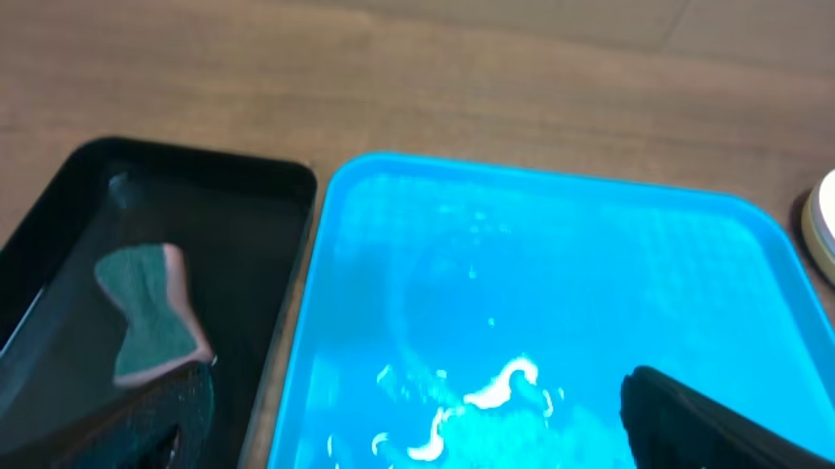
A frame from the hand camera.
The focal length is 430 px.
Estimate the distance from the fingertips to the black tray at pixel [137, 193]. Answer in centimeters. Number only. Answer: 34.7
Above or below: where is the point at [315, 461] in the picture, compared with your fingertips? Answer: below
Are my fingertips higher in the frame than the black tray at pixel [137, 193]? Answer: no
